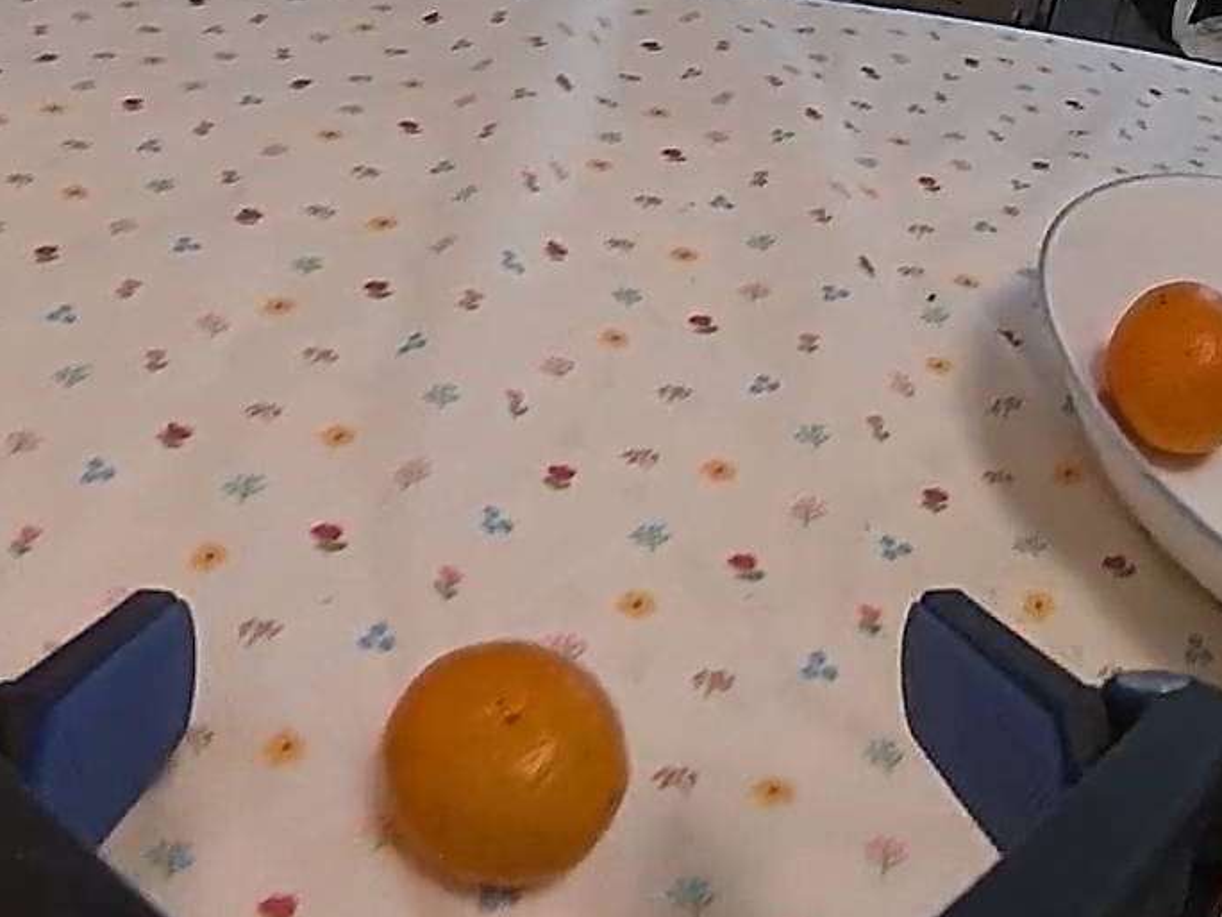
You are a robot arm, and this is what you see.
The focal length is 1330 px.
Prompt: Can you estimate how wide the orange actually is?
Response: roughly 3.9 cm

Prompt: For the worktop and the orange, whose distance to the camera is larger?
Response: the worktop

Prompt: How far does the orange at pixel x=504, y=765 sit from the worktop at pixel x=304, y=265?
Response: roughly 18.2 cm

